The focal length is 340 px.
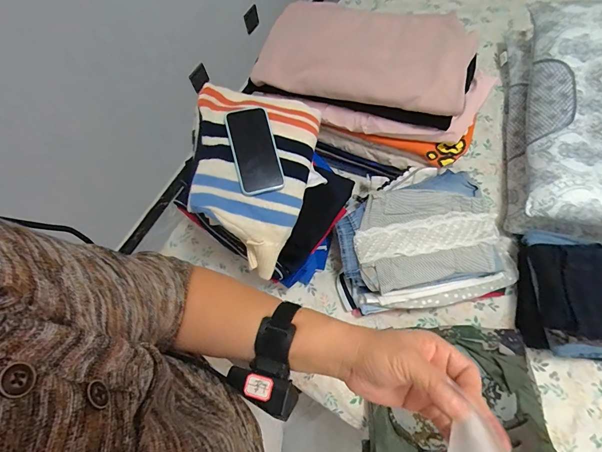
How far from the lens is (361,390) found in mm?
309

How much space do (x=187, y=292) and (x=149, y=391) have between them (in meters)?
0.137

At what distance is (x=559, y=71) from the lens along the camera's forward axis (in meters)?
0.855

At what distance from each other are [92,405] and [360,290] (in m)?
0.687

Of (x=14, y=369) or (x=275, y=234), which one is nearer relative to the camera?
(x=14, y=369)

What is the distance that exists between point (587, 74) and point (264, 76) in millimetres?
811

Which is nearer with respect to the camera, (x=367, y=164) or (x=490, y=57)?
(x=367, y=164)

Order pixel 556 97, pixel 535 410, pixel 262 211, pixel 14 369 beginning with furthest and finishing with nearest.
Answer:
pixel 556 97, pixel 535 410, pixel 262 211, pixel 14 369

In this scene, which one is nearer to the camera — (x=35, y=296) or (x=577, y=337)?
(x=35, y=296)

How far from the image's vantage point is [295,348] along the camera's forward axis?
1.070 ft

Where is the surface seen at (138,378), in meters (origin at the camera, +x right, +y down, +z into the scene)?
(-0.101, 0.095, 0.208)

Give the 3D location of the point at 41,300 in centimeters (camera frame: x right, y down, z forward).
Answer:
(-13.1, 3.8, 17.0)

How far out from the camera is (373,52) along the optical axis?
2.621ft

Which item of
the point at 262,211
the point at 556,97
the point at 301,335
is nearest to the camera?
the point at 301,335

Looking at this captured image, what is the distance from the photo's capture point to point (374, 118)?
78.1cm

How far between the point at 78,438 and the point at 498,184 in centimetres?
103.1

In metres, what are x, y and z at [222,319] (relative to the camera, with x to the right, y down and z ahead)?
(-0.081, 0.096, 0.343)

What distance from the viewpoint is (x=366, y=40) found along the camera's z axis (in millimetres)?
784

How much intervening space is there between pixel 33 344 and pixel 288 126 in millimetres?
587

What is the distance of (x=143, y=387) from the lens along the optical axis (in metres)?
0.207

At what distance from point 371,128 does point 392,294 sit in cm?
39.0

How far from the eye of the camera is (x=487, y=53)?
3.612ft

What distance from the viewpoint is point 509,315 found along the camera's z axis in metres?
0.820
